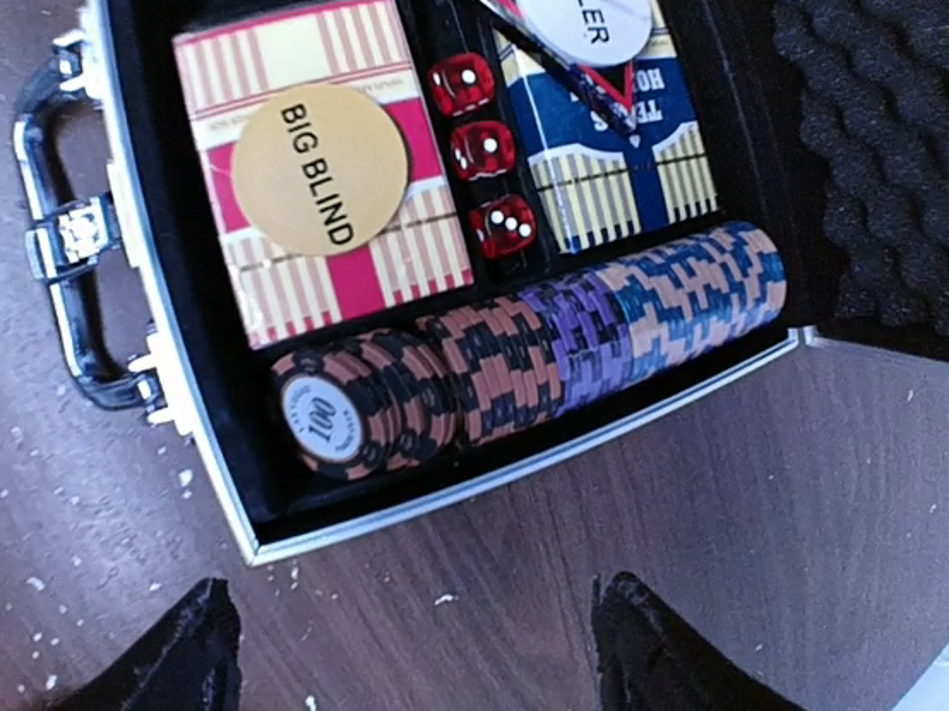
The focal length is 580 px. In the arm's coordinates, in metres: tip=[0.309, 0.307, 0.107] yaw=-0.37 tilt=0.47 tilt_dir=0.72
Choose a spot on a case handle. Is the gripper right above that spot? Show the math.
Case handle: at (71, 233)
Going straight down, the gripper lands at: (363, 495)
Gap right in the picture ≈ -0.080 m
Gap up in the picture ≈ 0.074 m
Picture right, in the arm's axes = (cos(yaw), sin(yaw)) = (cos(-0.37), sin(-0.37)) = (0.932, -0.362)
Picture up, in the arm's axes = (-sin(yaw), cos(yaw)) = (0.362, 0.932)
Move = gap right · picture right + gap up · picture up = -0.080 · (0.932, -0.362) + 0.074 · (0.362, 0.932) = (-0.048, 0.098) m
New position = tip + move = (0.309, 0.307) + (-0.048, 0.098) = (0.261, 0.405) m
Length of the move = √((-0.048)² + 0.098²) = 0.109 m
Lined up (within 0.02 m)? 0.109 ≥ 0.02, so no
